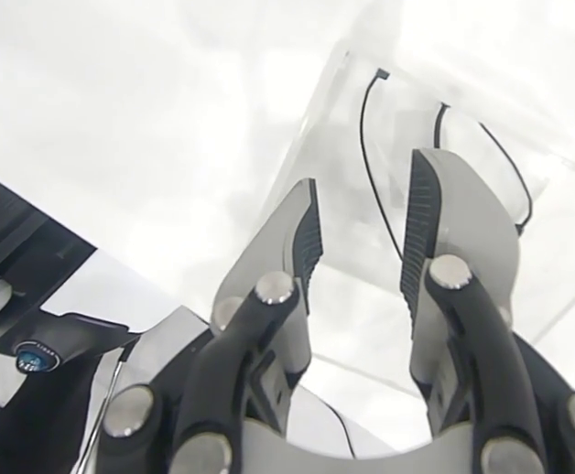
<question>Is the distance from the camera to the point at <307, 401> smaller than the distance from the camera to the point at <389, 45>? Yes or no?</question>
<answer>no</answer>
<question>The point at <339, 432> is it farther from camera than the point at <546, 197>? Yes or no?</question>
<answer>yes</answer>
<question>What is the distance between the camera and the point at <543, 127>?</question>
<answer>12.3 centimeters</answer>
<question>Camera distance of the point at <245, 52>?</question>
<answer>13.1 centimeters</answer>
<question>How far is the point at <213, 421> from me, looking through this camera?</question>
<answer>7.1 centimeters</answer>
